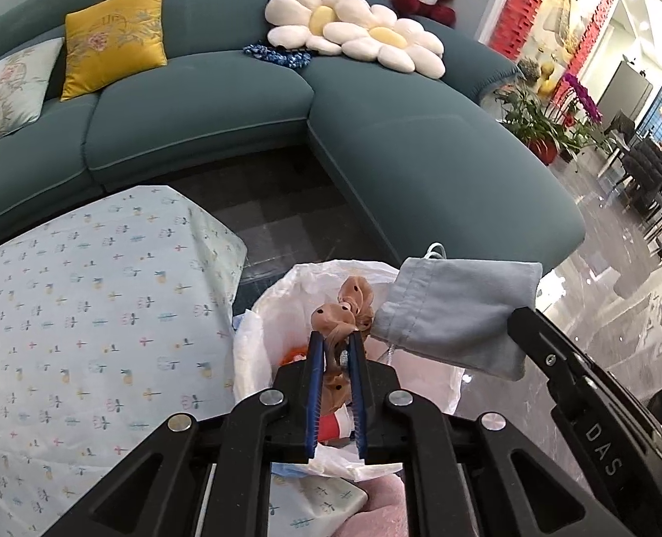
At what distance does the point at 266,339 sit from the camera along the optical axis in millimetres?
354

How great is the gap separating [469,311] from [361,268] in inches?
8.78

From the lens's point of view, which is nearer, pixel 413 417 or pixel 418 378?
pixel 413 417

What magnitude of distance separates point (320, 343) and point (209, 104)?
82.8 centimetres

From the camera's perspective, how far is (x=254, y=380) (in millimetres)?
277

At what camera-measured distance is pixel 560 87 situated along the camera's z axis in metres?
1.568

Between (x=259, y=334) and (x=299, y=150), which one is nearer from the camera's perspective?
(x=259, y=334)

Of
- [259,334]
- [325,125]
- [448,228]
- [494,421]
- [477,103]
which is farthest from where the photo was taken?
[477,103]

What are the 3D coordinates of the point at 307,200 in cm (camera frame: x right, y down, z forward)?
(-8.8, -24.7, 107.9)

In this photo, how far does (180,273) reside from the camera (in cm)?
35.3

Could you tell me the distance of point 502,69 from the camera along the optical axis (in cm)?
98.2

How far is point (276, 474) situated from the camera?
0.813ft

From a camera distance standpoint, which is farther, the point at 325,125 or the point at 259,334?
the point at 325,125

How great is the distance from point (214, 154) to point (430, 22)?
131.9 cm

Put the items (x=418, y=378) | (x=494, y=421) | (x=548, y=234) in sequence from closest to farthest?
(x=494, y=421) < (x=418, y=378) < (x=548, y=234)

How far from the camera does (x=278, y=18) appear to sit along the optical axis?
917 millimetres

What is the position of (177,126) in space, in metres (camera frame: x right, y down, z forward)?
(-0.416, -0.379, 0.672)

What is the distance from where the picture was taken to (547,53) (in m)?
1.297

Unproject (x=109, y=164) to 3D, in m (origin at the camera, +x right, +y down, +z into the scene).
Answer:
(-0.601, -0.277, 0.618)

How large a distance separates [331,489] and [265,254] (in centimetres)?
72.8

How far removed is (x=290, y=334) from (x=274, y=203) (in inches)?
27.81

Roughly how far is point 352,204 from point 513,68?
3.716ft

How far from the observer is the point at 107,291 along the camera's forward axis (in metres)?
0.316
